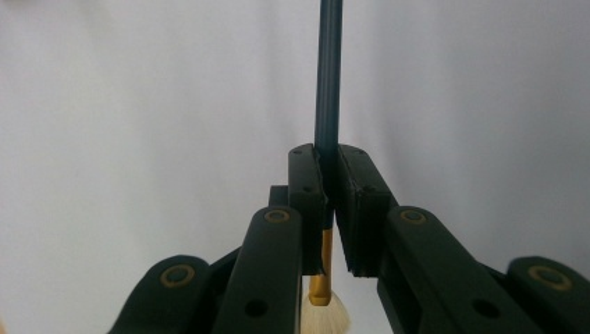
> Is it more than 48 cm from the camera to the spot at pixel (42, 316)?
No
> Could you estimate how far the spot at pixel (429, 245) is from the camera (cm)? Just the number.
6.3
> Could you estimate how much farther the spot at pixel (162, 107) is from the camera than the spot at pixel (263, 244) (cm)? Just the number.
12.5
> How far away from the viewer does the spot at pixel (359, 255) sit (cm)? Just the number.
7.9
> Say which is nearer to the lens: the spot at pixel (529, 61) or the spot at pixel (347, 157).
spot at pixel (347, 157)
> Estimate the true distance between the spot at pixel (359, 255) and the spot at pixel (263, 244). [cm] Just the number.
2.9
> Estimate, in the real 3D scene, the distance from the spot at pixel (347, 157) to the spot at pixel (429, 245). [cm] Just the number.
3.7
